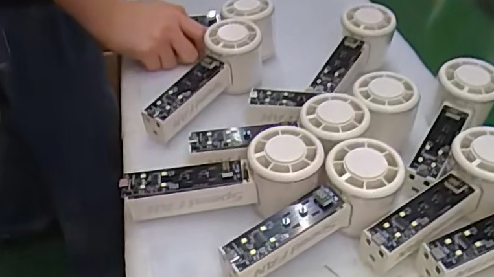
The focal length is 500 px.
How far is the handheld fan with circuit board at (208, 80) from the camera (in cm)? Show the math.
Edges: (255, 24), (161, 142)
Real size ≈ 14.8 cm
Size in the image = √((255 − 161)² + (142 − 24)²) = 151 px
Depth = focal length × real size ÷ size in the image = 500 × 14.8 ÷ 151 = 49.0 cm
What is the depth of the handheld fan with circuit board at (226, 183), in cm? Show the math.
Edges: (131, 217), (324, 155)
Real size ≈ 15.9 cm
Size in the image = √((324 − 131)² + (217 − 155)²) = 203 px
Depth = focal length × real size ÷ size in the image = 500 × 15.9 ÷ 203 = 39.2 cm
